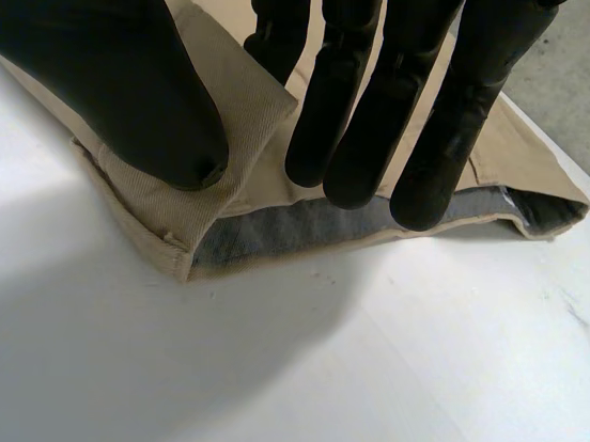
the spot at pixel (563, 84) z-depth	0.555 meters.
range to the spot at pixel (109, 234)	0.129 meters.
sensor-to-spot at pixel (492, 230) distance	0.274 meters.
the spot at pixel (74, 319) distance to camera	0.108 meters.
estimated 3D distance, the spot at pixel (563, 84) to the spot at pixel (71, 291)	0.639 meters.
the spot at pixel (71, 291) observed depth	0.112 meters.
